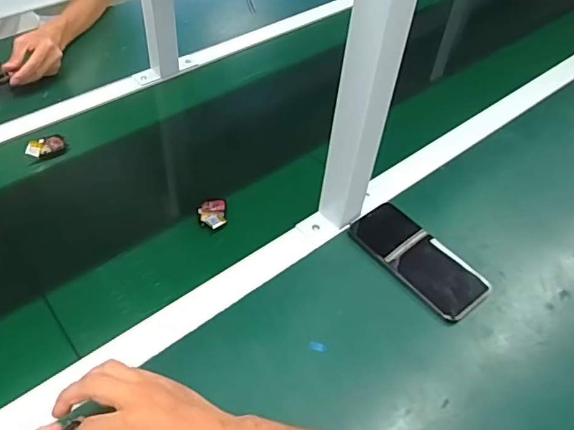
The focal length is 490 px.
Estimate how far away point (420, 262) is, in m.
0.59
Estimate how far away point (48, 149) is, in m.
0.73
